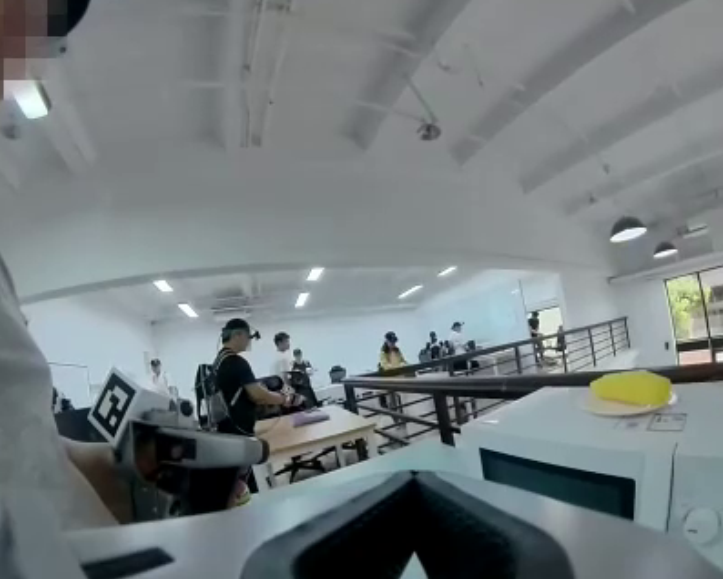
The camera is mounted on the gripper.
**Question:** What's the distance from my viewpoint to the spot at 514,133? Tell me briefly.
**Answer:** From the lens, the spot at 514,133 is about 123.0in away.

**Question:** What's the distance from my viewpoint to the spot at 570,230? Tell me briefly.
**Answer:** From the lens, the spot at 570,230 is about 182.3in away.

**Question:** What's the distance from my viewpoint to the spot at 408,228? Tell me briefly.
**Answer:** From the lens, the spot at 408,228 is about 125.9in away.

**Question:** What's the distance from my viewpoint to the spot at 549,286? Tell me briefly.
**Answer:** From the lens, the spot at 549,286 is about 189.4in away.

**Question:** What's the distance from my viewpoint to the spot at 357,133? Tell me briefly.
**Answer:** From the lens, the spot at 357,133 is about 120.2in away.

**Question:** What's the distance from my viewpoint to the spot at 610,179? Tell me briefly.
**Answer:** From the lens, the spot at 610,179 is about 140.4in away.

